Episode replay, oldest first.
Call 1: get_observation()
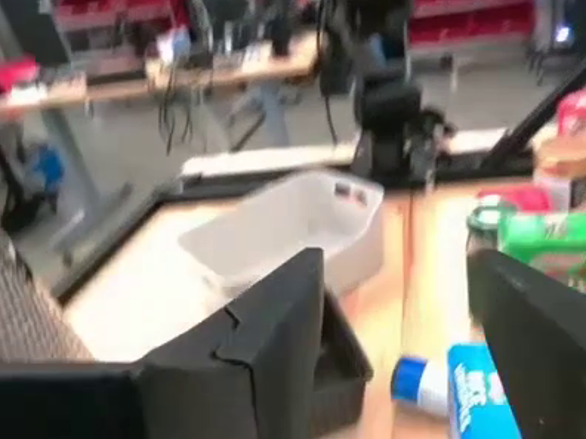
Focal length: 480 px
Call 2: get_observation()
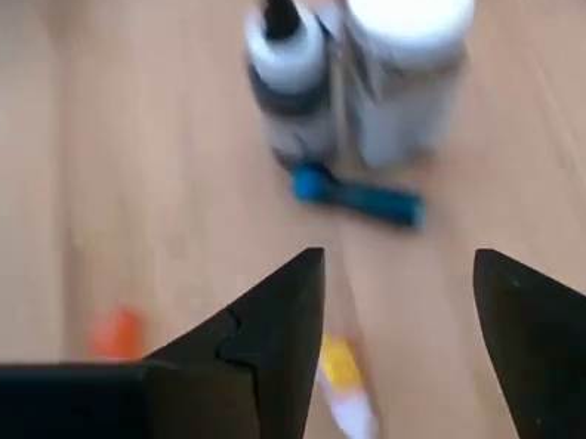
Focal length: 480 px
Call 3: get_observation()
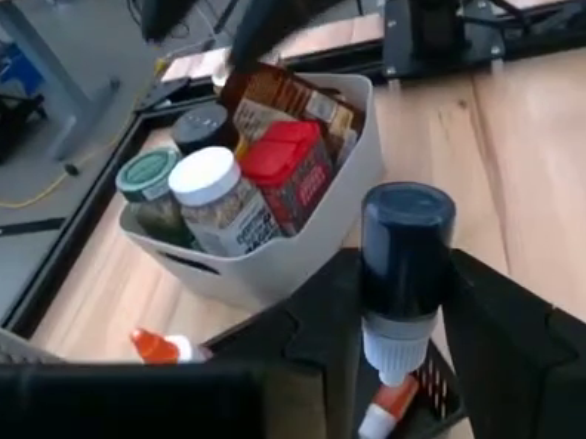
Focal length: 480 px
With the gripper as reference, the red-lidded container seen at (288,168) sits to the left.
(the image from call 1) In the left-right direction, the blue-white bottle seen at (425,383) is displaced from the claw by 3.7 cm right.
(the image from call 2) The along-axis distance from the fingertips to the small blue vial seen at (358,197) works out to 12.9 cm.
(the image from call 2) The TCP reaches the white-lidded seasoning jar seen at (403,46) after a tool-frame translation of 0.5 cm right, 4.5 cm up and 8.0 cm forward.
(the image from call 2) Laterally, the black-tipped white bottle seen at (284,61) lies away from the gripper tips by 3.7 cm left.
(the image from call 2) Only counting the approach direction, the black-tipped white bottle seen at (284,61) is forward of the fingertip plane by 8.3 cm.
